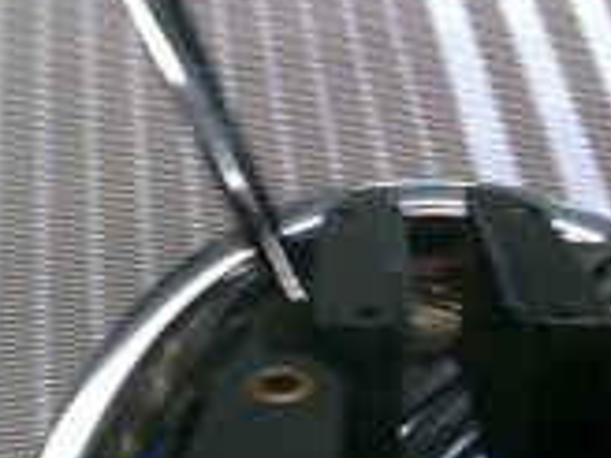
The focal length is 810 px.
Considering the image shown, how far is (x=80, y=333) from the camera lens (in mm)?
197

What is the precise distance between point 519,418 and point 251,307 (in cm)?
7.4

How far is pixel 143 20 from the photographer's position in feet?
0.458

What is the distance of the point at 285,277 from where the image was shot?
0.472 feet

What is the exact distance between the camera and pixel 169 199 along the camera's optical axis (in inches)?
8.42

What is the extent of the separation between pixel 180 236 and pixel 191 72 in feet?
0.241

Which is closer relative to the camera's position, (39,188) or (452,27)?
(39,188)

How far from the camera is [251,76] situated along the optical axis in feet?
0.765

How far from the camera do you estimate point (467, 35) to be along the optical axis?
0.241 m

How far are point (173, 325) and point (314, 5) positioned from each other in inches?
5.36

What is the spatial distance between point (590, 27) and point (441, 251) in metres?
0.128

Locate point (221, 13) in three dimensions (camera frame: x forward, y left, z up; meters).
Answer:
(0.244, 0.025, 0.065)

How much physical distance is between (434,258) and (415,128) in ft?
0.258

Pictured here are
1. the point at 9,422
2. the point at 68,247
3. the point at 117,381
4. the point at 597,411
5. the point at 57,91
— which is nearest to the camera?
the point at 597,411

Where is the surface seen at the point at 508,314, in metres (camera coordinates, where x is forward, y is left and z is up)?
(0.083, -0.021, -0.009)

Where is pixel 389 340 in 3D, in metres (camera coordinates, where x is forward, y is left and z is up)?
(0.080, -0.008, -0.011)

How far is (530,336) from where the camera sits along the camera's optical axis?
7.7cm

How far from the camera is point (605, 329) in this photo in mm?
76

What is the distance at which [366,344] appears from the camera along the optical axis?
0.081 meters

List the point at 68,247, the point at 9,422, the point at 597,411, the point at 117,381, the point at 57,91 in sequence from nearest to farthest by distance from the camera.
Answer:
the point at 597,411, the point at 117,381, the point at 9,422, the point at 68,247, the point at 57,91

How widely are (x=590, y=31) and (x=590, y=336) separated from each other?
191 mm

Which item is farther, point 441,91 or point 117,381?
point 441,91

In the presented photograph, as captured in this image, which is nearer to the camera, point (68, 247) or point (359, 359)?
point (359, 359)
